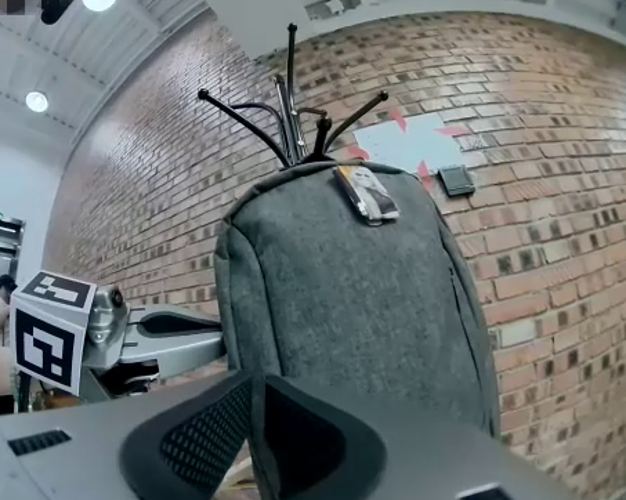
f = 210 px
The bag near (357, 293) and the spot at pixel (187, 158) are 109.8 centimeters apart.
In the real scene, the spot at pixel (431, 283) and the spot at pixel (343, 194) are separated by 10.4 centimeters, point to point.
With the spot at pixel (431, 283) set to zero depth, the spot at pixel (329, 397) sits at -8.4 centimeters.
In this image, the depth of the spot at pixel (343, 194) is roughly 18.7 centimeters.
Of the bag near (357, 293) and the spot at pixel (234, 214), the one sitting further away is the spot at pixel (234, 214).
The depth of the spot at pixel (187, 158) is 88.4 centimeters.
